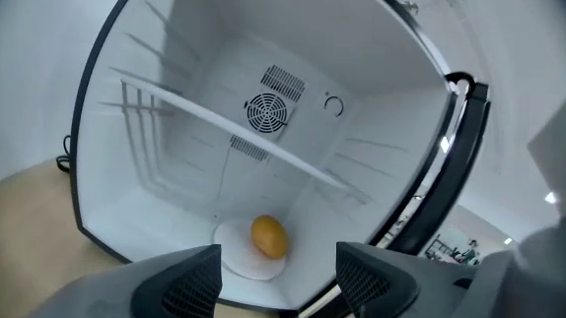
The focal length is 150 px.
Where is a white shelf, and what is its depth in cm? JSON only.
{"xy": [198, 113], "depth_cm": 13.9}
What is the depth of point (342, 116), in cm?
30.4
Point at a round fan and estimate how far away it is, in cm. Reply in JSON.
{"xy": [268, 115], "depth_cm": 27.9}
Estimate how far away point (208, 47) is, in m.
0.212
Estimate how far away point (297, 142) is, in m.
0.308
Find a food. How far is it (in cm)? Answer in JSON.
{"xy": [270, 236], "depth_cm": 27.2}
